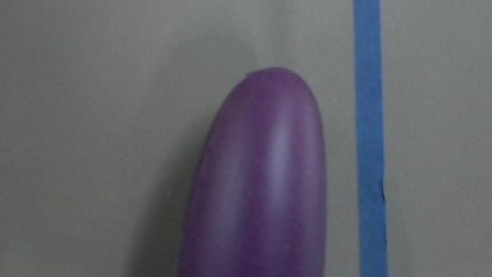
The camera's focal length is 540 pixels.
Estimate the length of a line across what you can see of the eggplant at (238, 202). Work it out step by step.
True size ~ 3.7 cm
Edges: (189, 199), (324, 208)
Size in the image = sqrt((324 - 189)**2 + (208 - 199)**2) = 135 px
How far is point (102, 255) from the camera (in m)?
0.17
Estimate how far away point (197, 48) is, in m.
0.18
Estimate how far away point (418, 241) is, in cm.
18.5
